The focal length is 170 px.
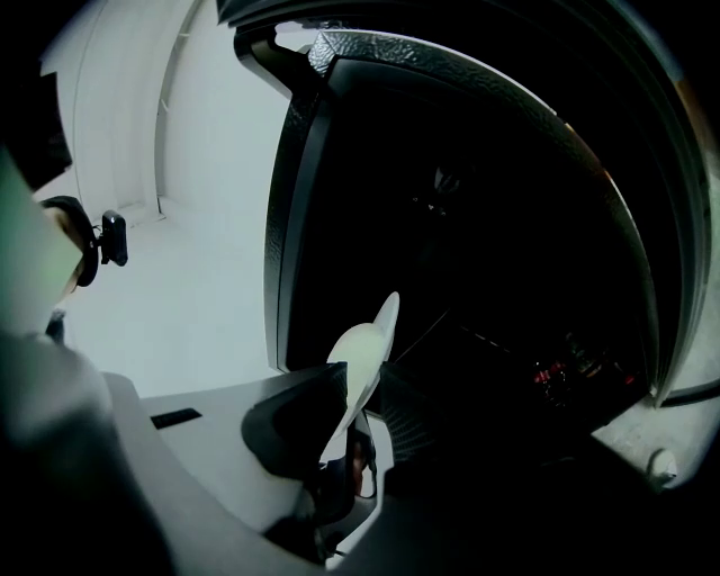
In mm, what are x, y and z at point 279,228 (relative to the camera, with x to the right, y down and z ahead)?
(-53, -37, 102)

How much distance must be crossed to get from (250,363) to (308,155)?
23.89 inches

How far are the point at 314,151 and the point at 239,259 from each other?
2.876 feet

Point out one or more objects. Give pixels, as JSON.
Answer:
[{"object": "plate", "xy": [362, 367]}]

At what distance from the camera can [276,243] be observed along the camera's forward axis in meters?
0.109

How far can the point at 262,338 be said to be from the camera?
54.5 cm

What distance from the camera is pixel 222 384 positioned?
387 millimetres

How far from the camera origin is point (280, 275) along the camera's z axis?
0.123m

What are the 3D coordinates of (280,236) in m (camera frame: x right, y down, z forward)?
(-0.053, -0.033, 0.105)

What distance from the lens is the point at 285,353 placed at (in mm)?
190

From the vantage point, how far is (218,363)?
42.3 centimetres

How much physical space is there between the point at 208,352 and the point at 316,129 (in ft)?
2.209

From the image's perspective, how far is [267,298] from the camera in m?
0.143

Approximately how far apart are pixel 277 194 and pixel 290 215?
0.016 m

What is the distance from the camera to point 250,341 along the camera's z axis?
51.9 centimetres
